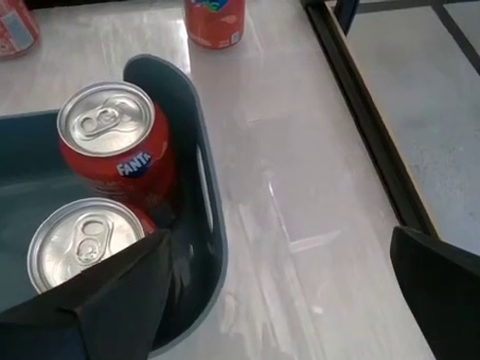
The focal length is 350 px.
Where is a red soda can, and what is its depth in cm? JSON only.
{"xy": [112, 123], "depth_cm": 19.9}
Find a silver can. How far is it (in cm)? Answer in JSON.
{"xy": [91, 228], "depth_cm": 17.3}
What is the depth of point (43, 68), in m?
0.371
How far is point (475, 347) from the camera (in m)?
0.073
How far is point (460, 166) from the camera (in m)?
1.453
